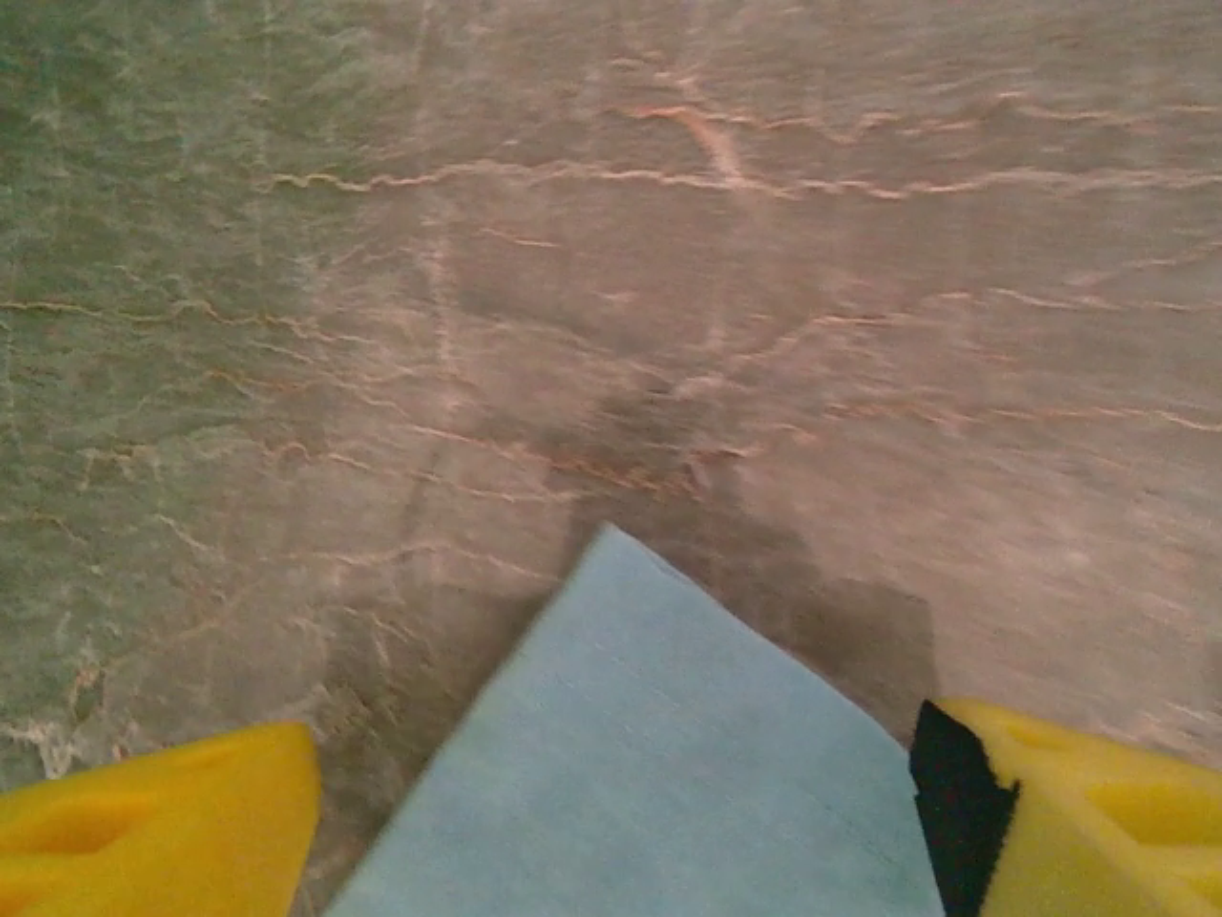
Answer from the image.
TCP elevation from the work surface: 2cm
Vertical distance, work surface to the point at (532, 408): 0cm
